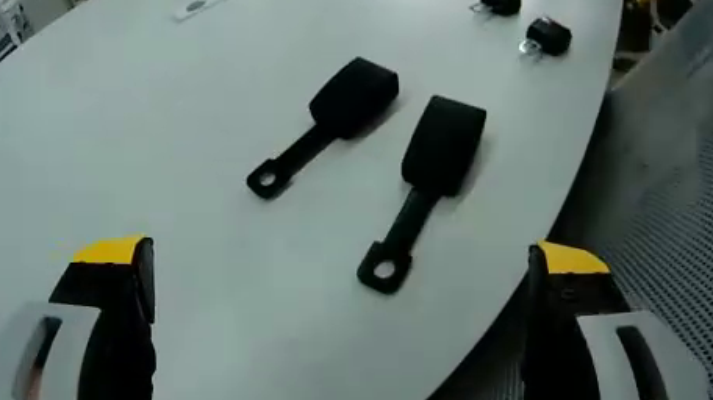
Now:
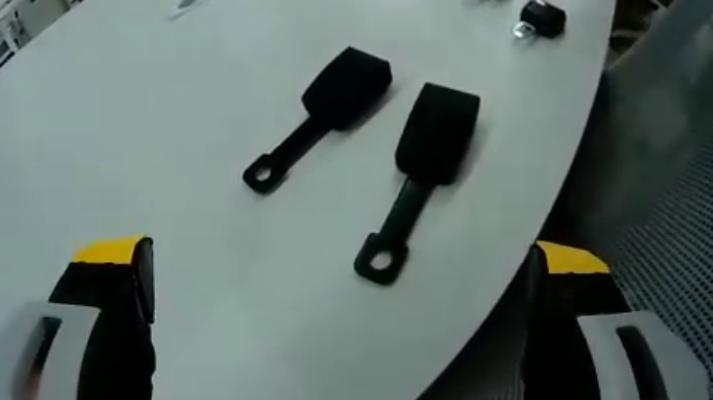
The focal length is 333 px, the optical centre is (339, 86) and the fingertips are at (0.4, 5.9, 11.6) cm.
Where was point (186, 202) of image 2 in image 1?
[188, 206]
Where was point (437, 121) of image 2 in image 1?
[443, 133]
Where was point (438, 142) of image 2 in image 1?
[444, 154]
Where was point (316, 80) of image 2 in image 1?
[323, 89]
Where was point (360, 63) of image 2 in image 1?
[368, 73]
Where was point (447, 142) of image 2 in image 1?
[453, 154]
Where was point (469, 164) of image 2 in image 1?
[474, 177]
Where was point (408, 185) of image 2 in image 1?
[413, 195]
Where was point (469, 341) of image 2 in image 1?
[471, 351]
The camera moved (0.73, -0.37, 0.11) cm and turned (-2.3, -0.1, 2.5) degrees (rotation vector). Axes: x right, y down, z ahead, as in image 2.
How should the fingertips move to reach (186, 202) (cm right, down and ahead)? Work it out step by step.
Same point in image 1: (188, 206)
Lens distortion: significant, but it mostly cancels in the depth
Corrected for the turn = (188, 206) rotated by (2.3, 0.1, -2.5) degrees = (196, 197)
Parallax in x = 196 − 186 = 10 px
Pixels from centre = 196 − 339 = -143 px
Depth = (focal length × move right − pixels from centre × move ahead) / parallax = (333 × 0.73 − (-143) × 0.11) / 10 = (243.09 − (-15.73)) / 10 = 258.82 / 10 = 25.9 cm
Right of the camera ≈ -13.5 cm
Down from the camera ≈ 10.3 cm
From the fingertips = (right, down, depth) − fingertips = (-13.5, 10.3, 25.9) − (0.4, 5.9, 11.6) = (-13.9, 4.4, 14.3) cm
Is that point where the fingertips would close? no
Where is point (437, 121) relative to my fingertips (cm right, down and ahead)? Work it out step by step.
Same point in image 1: (443, 133)
Lens distortion: small
Corrected for the turn = (443, 133) rotated by (2.3, 0.1, -2.5) degrees = (445, 115)
Parallax in x = 445 − 437 = 8 px, too small to triangulate
Estimated depth ≈ 24.2 cm
Right of the camera ≈ 7.3 cm
Down from the camera ≈ 2.6 cm
From the fingertips = (right, down, depth) − fingertips = (7.3, 2.6, 24.2) − (0.4, 5.9, 11.6) = (6.9, -3.3, 12.6) cm
Is that point where the fingertips would close? no
